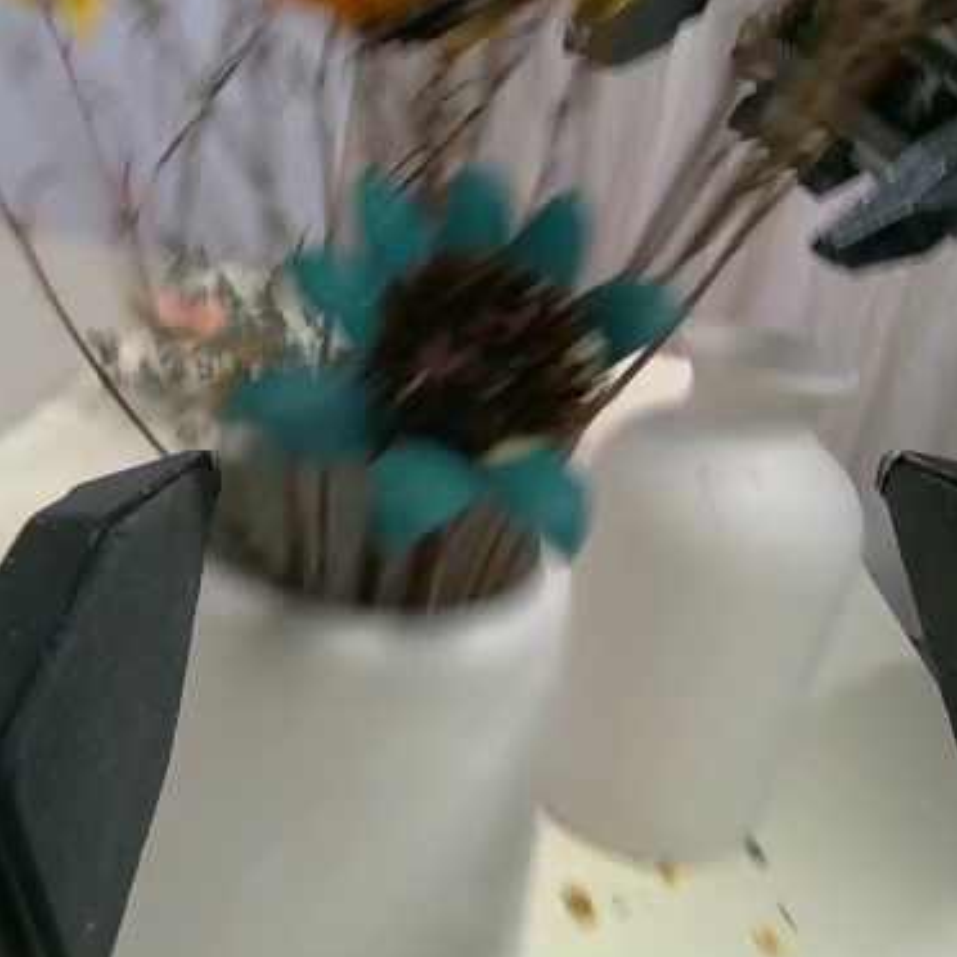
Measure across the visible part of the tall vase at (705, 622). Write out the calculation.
Real size ≈ 14.4 cm
Edges: (661, 858), (760, 332)
Apparent size = √((760 - 661)² + (858 - 332)²) = 535 px
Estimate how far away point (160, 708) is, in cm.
8.5
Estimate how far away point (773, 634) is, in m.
0.250
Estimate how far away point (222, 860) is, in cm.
10.5
